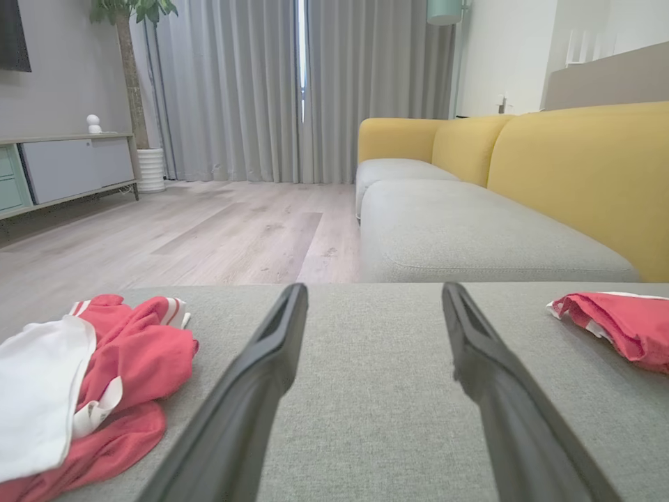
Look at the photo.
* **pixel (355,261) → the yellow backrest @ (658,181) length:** 113 cm
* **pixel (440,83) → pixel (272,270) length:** 293 cm
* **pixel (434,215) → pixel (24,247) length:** 199 cm
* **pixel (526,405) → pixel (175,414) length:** 26 cm
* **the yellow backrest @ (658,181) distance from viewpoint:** 65 cm
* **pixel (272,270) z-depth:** 148 cm
